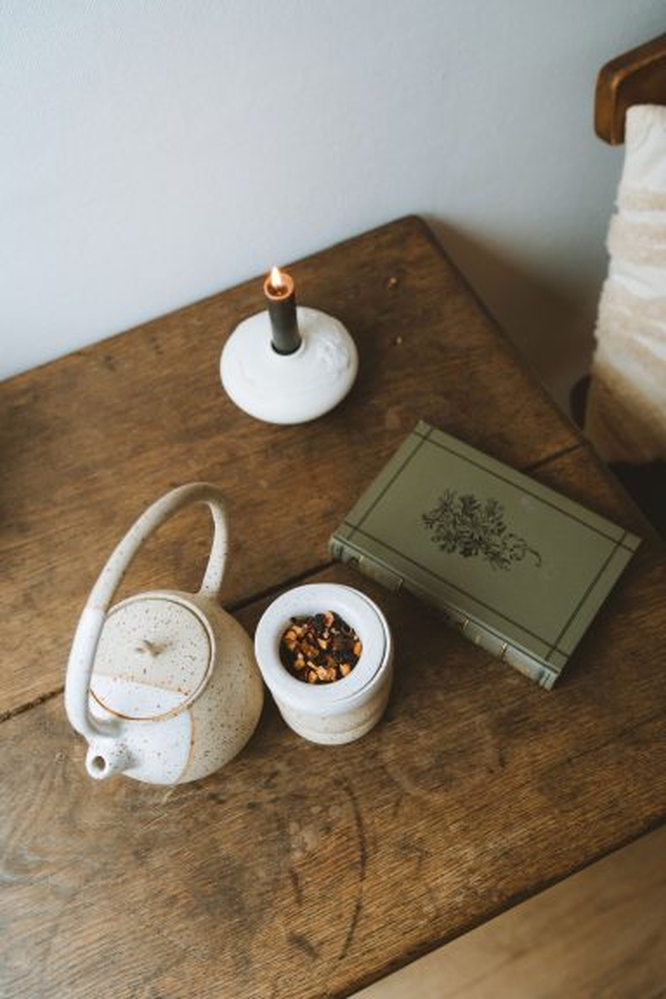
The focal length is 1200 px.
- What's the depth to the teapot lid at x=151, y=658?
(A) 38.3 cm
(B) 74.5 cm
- B
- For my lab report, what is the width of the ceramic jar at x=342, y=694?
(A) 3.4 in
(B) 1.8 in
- A
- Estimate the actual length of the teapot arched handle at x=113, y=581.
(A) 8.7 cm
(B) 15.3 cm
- B
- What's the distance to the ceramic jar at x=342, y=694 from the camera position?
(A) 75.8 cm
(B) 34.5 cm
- A
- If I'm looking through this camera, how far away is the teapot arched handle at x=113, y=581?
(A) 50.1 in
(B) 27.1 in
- B
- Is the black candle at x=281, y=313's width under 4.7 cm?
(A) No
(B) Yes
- B
